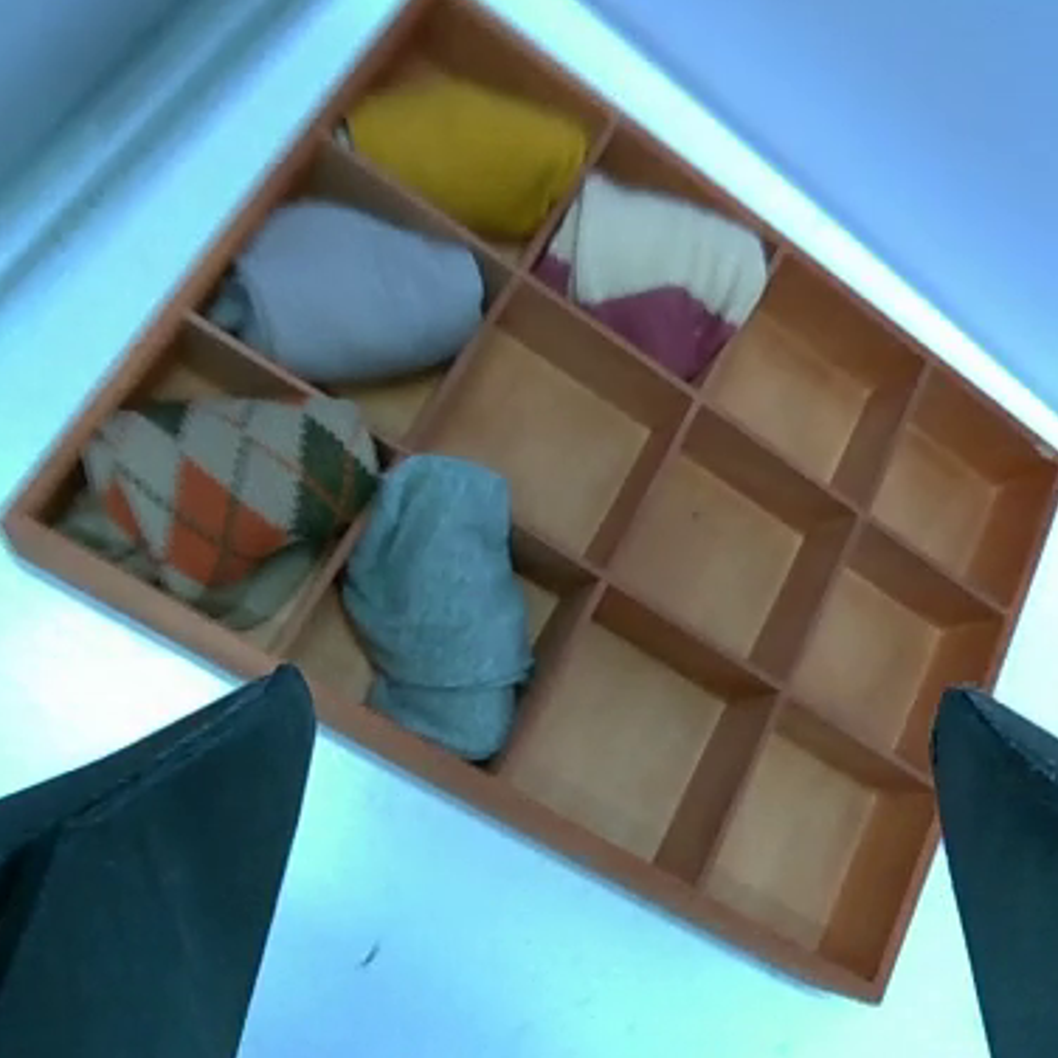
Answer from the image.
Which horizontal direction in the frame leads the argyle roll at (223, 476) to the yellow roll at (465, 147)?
Right.

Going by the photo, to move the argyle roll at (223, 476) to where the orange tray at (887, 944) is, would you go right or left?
Right.

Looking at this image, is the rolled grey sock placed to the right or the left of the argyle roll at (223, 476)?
Right.

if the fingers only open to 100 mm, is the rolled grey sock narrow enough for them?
Yes.

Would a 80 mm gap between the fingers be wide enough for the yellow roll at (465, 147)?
Yes.

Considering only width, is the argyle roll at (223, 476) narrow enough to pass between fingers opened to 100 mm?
Yes.

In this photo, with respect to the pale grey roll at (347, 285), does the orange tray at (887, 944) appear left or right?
Right.

